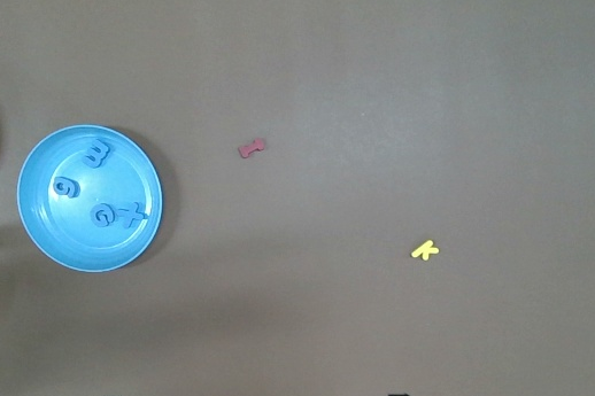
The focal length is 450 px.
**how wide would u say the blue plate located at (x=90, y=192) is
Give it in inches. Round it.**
8 inches

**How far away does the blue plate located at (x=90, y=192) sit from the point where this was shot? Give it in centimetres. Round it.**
Approximately 61 centimetres.

